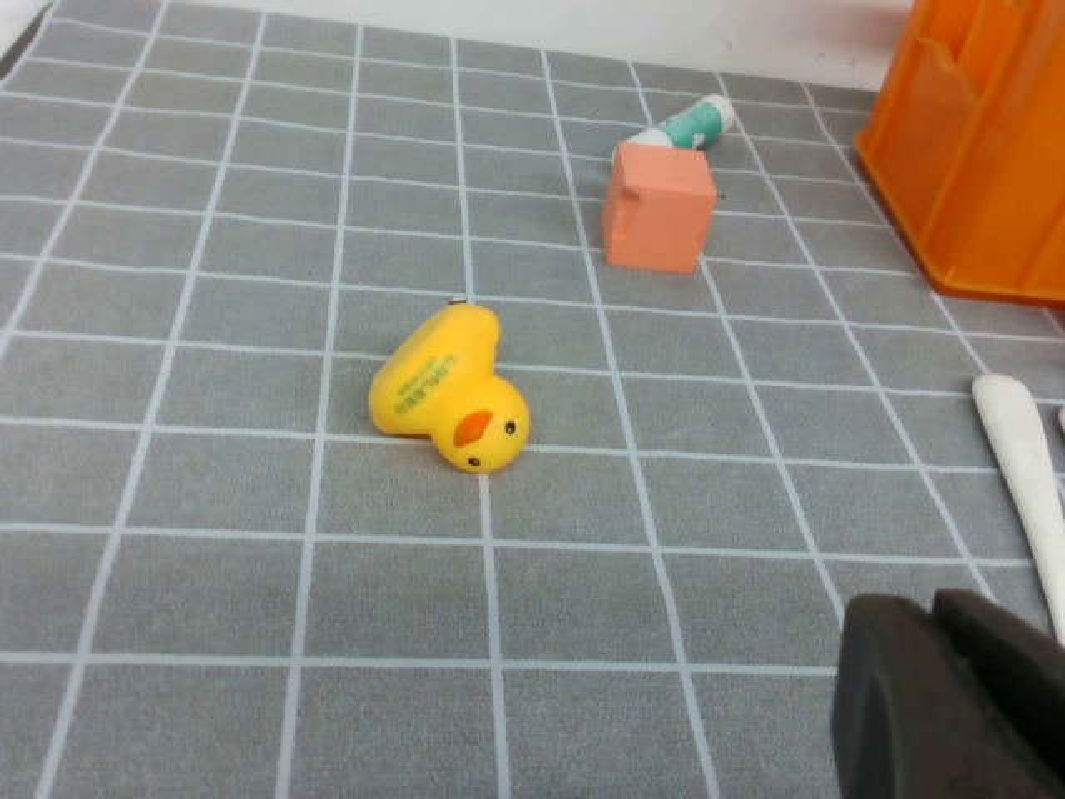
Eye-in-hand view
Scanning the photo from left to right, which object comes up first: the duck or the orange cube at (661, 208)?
the duck
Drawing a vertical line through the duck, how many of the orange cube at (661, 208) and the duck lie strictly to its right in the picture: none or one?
one
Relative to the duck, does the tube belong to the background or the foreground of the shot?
the background
